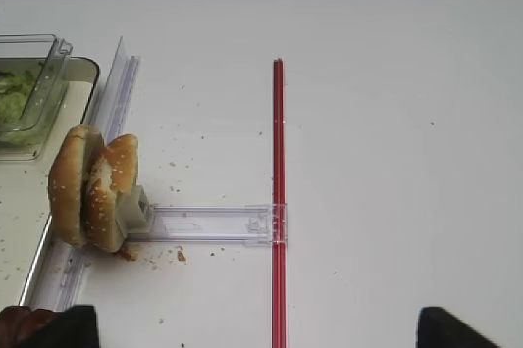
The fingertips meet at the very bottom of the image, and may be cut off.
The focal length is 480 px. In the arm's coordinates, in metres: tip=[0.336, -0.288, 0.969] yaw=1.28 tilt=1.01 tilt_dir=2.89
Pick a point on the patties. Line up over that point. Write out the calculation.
Patties: pixel (21, 329)
Spot straight below the gripper: below the picture
Gap right in the picture ≈ -0.147 m
Gap up in the picture ≈ 0.067 m
Picture right, in the arm's axes = (cos(yaw), sin(yaw)) = (cos(1.28), sin(1.28)) = (0.287, 0.958)
Picture up, in the arm's axes = (-sin(yaw), cos(yaw)) = (-0.958, 0.287)
Move = gap right × picture right + gap up × picture up = -0.147 × (0.287, 0.958) + 0.067 × (-0.958, 0.287) = (-0.106, -0.122) m
Target = tip + move = (0.336, -0.288) + (-0.106, -0.122) = (0.230, -0.410) m
Length of the move = √((-0.106)² + (-0.122)²) = 0.162 m
Lined up before moving (within 0.02 m)? 0.162 ≥ 0.02, so no
